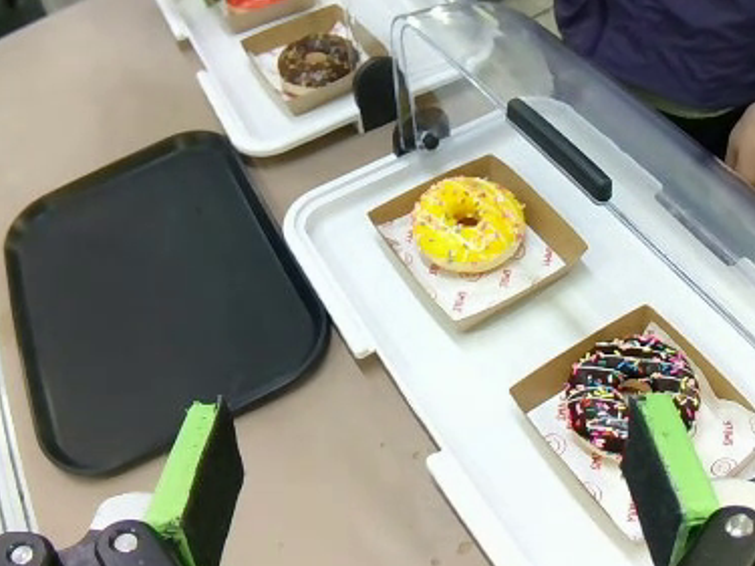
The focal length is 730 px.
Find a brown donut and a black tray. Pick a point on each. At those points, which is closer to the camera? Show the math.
Brown donut: pixel (313, 63), depth ≈ 77.5 cm
Black tray: pixel (162, 295), depth ≈ 59.9 cm
Comparison: 59.9 < 77.5
Answer: black tray
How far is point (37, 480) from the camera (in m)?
0.465
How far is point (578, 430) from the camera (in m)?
0.465
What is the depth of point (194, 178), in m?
0.701
